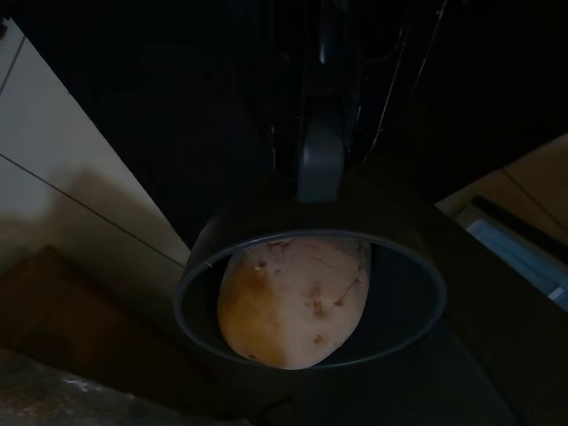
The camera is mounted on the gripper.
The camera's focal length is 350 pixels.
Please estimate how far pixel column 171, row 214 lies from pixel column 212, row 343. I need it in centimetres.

Roughly 61.8 cm

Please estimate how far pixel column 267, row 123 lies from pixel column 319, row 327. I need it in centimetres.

Roughly 7.4 cm

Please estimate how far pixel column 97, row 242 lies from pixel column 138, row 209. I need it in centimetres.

Roughly 13.3 cm

